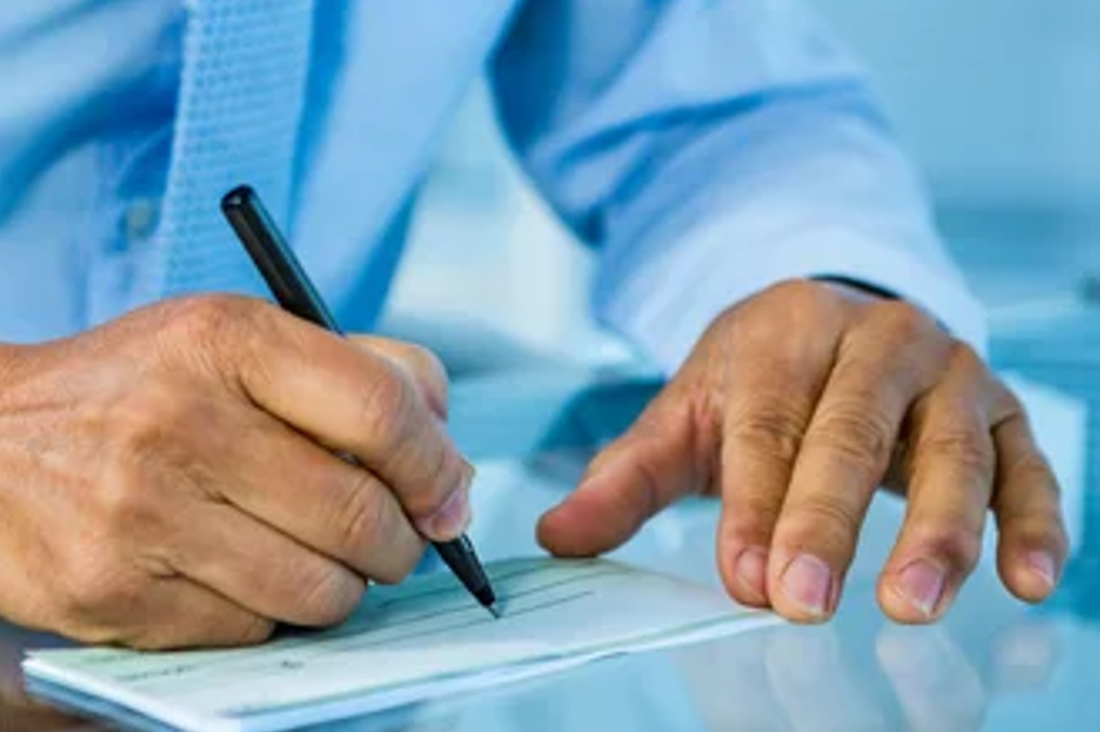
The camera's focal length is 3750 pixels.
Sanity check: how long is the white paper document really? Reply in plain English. I'd say 157 mm.
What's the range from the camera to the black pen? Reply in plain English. The depth is 849 mm.
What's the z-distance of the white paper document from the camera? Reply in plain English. Looks like 799 mm.
